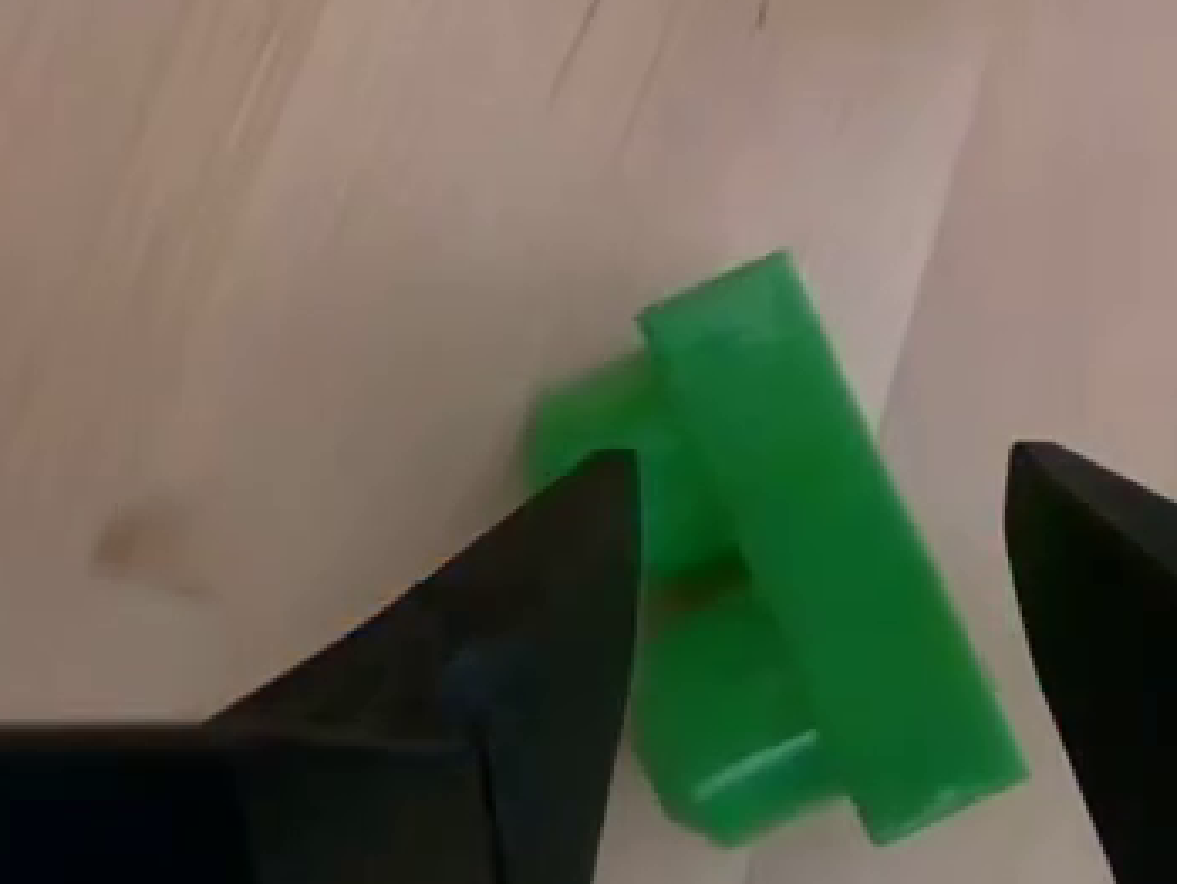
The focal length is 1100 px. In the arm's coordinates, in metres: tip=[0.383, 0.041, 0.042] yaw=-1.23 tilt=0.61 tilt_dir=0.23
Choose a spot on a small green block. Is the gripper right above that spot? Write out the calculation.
Small green block: at (780, 578)
Spot straight below the gripper: (801, 518)
Gap right in the picture ≈ -0.002 m
Gap up in the picture ≈ -0.007 m
Picture right, in the arm's axes = (cos(yaw), sin(yaw)) = (cos(-1.23), sin(-1.23)) = (0.334, -0.942)
Picture up, in the arm's axes = (-sin(yaw), cos(yaw)) = (0.942, 0.334)
Move = gap right · picture right + gap up · picture up = -0.002 · (0.334, -0.942) + (-0.007) · (0.942, 0.334) = (-0.007, 0.000) m
Goal = tip + move = (0.383, 0.041) + (-0.007, 0.000) = (0.376, 0.041) m
Distance to move = √((-0.007)² + 0.000²) = 0.007 m
Lined up (within 0.02 m)? 0.007 < 0.02, so yes
